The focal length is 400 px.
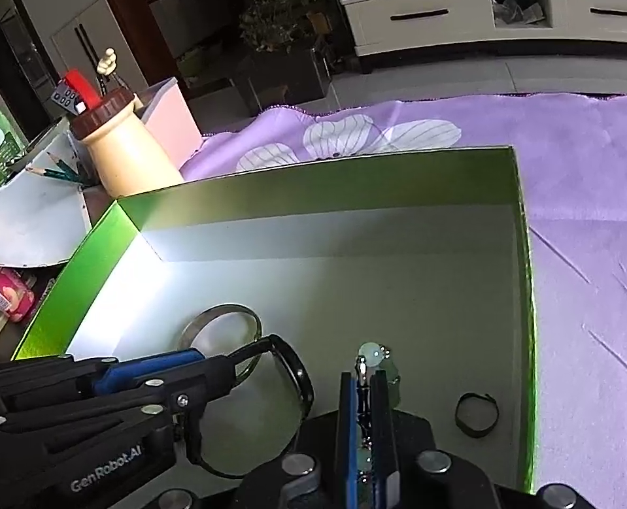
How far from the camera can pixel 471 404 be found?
0.161 meters

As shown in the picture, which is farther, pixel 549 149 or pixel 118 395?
pixel 549 149

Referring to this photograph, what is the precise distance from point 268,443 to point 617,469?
0.541 feet

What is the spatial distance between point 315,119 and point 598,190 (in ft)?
0.982

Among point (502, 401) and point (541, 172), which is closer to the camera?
point (502, 401)

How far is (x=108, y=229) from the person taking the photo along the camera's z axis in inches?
10.89

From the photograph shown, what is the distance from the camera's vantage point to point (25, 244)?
0.336 m

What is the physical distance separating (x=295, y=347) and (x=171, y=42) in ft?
10.245

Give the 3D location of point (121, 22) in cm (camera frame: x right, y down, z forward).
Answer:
(-125.1, -146.5, 202.9)

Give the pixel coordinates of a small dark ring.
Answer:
(477, 414)

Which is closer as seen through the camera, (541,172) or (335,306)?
(335,306)

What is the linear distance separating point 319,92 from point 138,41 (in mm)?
1461

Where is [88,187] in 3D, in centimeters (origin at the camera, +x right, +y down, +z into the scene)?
(-23.8, -7.3, 37.2)

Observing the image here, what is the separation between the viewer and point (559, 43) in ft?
4.228

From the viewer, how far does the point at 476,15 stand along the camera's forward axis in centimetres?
132.4

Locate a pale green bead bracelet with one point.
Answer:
(371, 357)

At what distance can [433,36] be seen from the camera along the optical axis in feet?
4.768

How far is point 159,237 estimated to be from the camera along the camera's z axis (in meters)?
0.301

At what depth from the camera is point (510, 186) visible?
0.582ft
